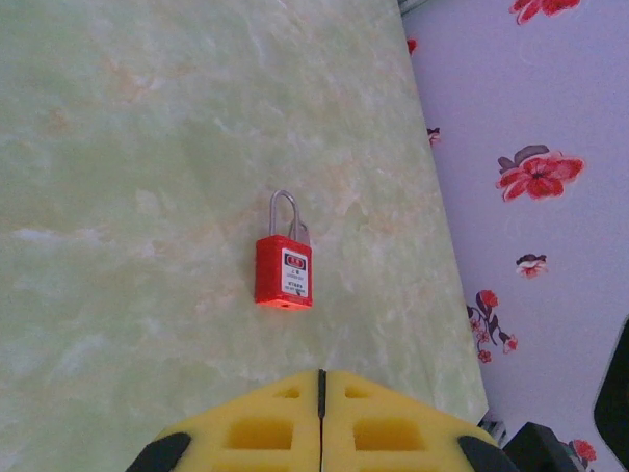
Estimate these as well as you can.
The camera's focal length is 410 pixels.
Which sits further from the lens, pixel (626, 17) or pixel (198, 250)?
pixel (626, 17)

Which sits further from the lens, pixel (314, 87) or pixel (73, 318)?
pixel (314, 87)

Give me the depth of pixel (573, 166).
0.593 metres

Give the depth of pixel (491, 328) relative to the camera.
0.654 metres

